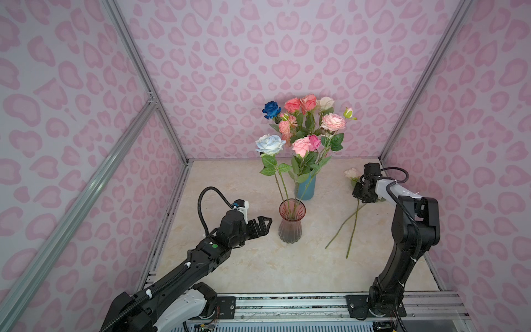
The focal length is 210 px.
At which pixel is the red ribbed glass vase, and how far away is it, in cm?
(291, 211), 82.3 cm
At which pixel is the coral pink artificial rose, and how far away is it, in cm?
(292, 105), 81.4 cm
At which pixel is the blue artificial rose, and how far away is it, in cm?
(272, 110), 79.3 cm
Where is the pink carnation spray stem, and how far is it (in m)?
(285, 126), 0.763 m
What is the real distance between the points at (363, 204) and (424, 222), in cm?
46.2
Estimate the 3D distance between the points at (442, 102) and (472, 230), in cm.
50.0
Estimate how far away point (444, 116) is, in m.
0.83
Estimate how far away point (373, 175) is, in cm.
77.3
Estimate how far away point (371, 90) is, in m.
0.96
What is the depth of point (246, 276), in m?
0.82
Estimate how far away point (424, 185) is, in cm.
94.3
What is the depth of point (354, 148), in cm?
121.9
